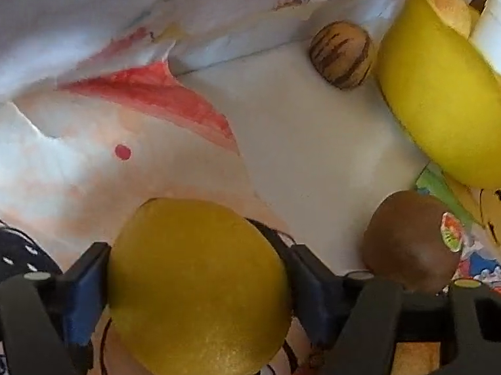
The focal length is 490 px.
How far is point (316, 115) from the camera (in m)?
0.319
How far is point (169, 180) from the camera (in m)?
0.205
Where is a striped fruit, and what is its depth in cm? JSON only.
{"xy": [343, 53], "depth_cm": 34.1}
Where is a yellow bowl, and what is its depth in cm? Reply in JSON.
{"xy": [441, 88], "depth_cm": 31.8}
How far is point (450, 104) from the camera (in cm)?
31.6
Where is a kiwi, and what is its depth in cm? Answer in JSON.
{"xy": [404, 248], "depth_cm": 22.2}
